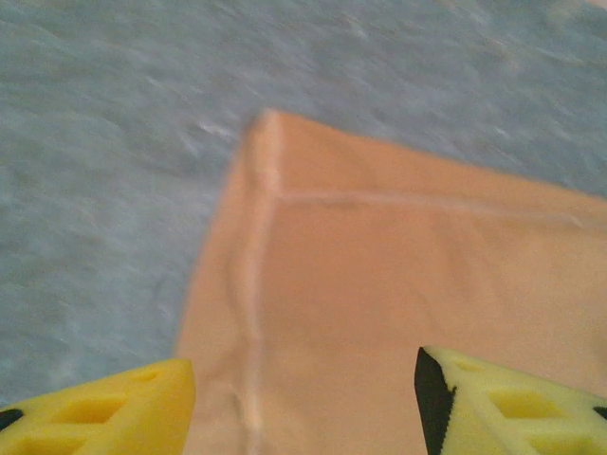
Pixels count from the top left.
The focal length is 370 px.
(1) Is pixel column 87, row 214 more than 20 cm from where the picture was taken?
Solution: yes
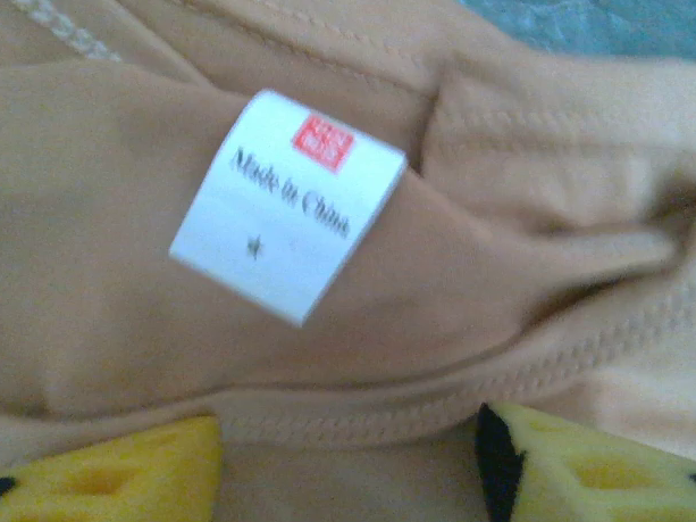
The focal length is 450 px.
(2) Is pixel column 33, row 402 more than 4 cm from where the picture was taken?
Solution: yes
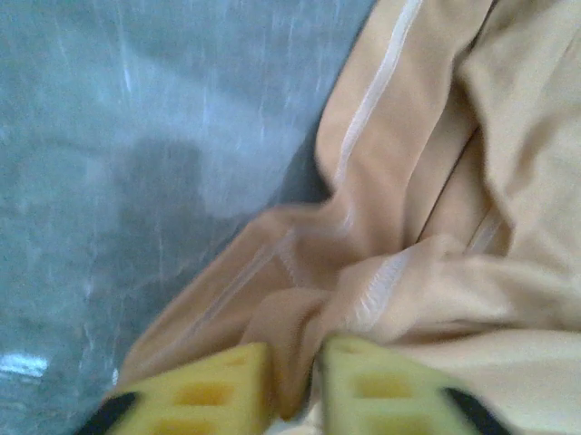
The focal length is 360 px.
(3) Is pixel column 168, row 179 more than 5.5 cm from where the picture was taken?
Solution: yes
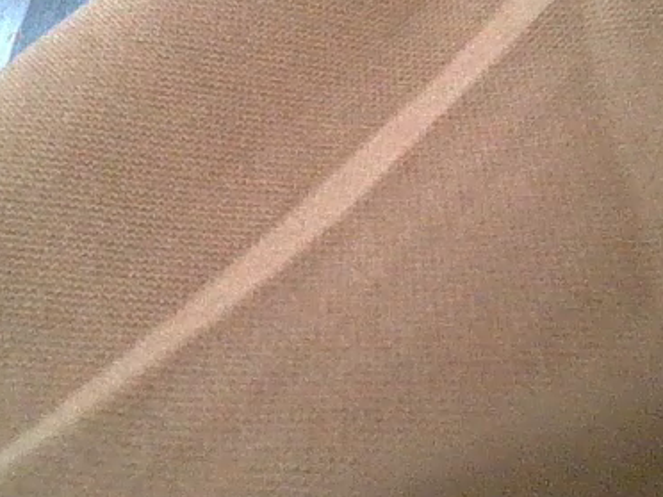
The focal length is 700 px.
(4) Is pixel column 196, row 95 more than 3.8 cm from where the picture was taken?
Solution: yes
